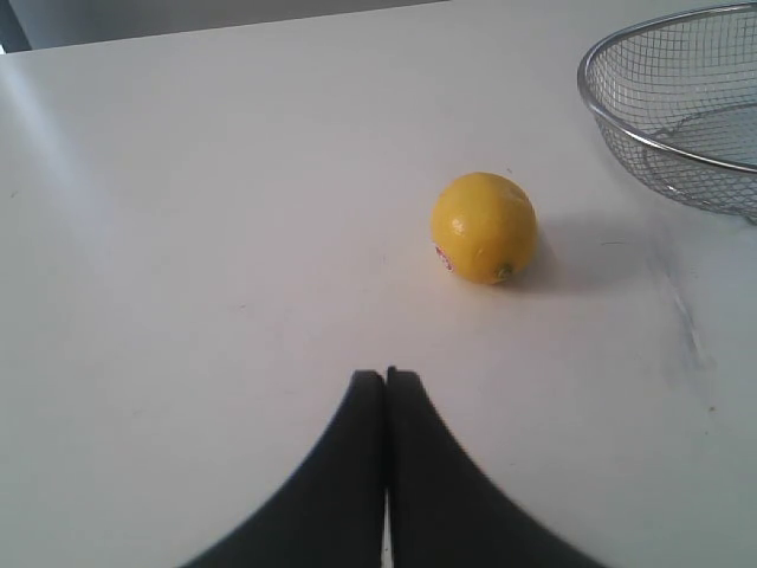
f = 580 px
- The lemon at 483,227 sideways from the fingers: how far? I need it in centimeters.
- right 5.1 cm
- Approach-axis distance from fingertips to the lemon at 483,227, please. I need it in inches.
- 6.9 in
